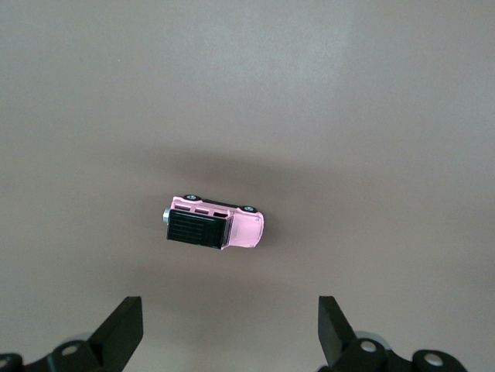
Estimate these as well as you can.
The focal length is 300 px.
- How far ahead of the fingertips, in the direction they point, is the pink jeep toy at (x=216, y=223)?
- About 21.0 centimeters.
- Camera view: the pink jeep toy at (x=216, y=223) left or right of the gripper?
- Left.
